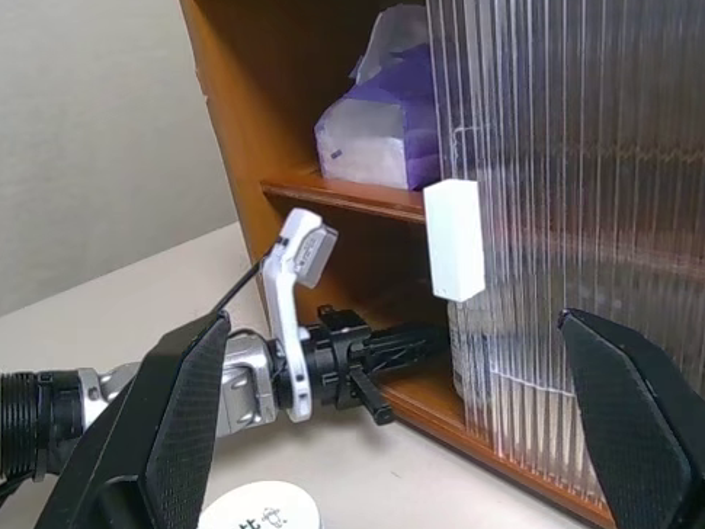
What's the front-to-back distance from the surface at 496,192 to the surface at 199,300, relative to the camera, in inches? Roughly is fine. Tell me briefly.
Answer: Estimated 14 inches.
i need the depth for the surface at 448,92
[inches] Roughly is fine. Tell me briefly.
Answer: Approximately 10 inches.
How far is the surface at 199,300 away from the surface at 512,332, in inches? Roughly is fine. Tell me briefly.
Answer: Roughly 16 inches.
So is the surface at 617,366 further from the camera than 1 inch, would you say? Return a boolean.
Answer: True
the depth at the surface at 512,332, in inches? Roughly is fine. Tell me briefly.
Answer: Close to 11 inches.
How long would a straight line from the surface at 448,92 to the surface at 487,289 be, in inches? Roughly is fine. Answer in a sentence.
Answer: They're about 4 inches apart.
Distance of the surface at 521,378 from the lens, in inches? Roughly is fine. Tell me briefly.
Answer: Roughly 11 inches.
